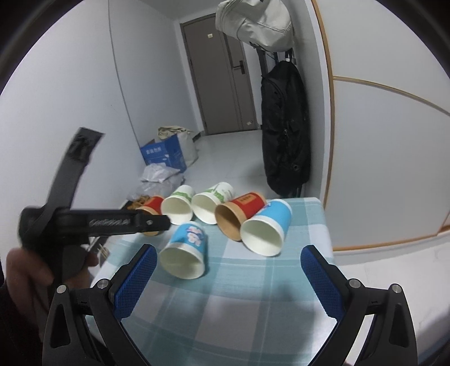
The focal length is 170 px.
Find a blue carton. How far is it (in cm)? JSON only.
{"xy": [166, 151], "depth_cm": 137.7}
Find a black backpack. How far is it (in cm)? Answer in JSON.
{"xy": [286, 147], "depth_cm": 50.7}
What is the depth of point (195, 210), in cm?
36.5
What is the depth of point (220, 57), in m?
1.913
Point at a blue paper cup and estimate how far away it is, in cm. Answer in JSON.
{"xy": [263, 234], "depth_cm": 27.6}
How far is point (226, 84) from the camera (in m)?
2.173
